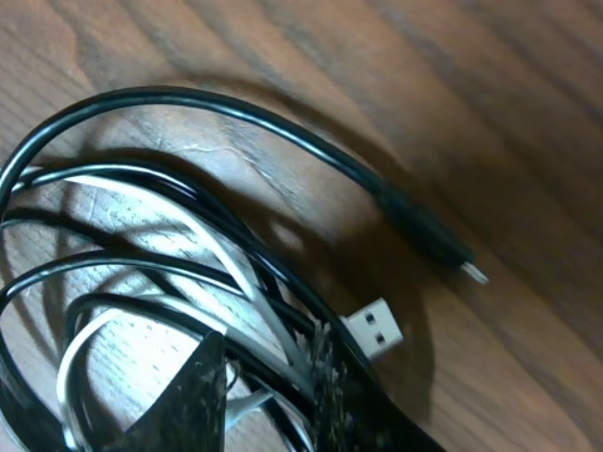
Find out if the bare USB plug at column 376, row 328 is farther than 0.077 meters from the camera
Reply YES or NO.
YES
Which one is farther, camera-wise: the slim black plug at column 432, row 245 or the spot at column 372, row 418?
The slim black plug at column 432, row 245
